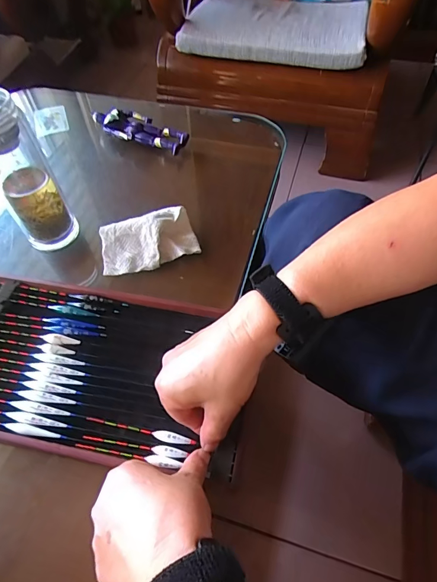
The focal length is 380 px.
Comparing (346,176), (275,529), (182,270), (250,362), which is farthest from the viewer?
(346,176)

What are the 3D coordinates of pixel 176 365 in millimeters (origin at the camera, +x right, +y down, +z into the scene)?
(-36, 63, 320)

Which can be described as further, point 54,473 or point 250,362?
point 54,473

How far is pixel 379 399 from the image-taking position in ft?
1.315

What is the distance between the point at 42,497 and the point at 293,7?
1433mm

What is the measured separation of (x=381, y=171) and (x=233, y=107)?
51.3 centimetres

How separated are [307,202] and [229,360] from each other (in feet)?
0.659

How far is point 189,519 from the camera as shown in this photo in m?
0.240

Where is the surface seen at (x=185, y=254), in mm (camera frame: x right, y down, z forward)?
(-44, -49, 495)

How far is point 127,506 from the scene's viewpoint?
0.856 feet

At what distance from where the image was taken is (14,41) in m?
1.120

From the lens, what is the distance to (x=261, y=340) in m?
0.294

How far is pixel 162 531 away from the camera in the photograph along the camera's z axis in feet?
0.763

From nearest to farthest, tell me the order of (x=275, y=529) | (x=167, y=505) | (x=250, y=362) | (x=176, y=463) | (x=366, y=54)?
(x=167, y=505)
(x=250, y=362)
(x=176, y=463)
(x=275, y=529)
(x=366, y=54)

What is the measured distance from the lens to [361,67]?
100.7 centimetres

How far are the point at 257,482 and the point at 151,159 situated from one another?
64.8 cm

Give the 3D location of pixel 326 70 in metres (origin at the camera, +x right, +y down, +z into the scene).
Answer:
(0.296, -0.606, 1.030)

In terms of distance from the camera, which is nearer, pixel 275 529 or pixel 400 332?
pixel 400 332

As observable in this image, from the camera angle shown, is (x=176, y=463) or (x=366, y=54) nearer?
(x=176, y=463)

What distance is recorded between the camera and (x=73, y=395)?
0.394 meters

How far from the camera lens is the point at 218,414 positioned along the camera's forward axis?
0.313 metres

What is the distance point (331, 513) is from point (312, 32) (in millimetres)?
1161

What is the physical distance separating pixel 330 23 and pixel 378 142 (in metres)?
0.361
